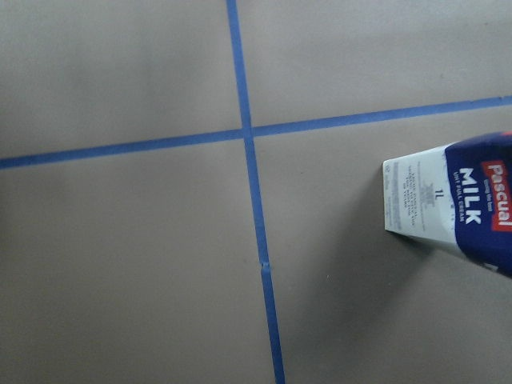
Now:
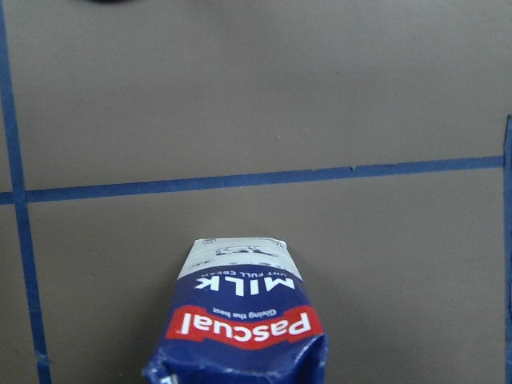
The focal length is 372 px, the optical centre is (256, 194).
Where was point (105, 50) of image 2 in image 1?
[311, 15]
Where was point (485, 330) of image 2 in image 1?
out of view
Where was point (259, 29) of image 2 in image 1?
out of view
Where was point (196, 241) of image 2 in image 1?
[385, 161]
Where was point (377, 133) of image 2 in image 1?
out of view
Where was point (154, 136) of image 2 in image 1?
[349, 79]
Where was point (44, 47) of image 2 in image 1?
[264, 14]
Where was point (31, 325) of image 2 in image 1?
[256, 237]
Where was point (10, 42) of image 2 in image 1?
[239, 12]
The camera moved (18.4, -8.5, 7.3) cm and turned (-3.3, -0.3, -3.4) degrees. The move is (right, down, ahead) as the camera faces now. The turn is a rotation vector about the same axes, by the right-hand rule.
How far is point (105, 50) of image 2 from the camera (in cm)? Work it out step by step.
Match in image 1: (311, 15)
Lens distortion: small
With the camera's turn undone = (311, 15) rotated by (3.3, 0.3, 3.4) degrees = (326, -9)
Parallax in x = 326 − 105 = 221 px
Pixels from centre = 326 − 256 = 70 px
Depth = (focal length × move right − pixels from centre × move ahead) / parallax = (372 × 18.4 − 70 × 7.3) / 221 = (6844.8 − 511) / 221 = 6333.8 / 221 = 28.7 cm
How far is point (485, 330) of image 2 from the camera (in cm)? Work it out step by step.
Match in image 1: out of view, so can't triangulate
Depth ≈ 32.5 cm
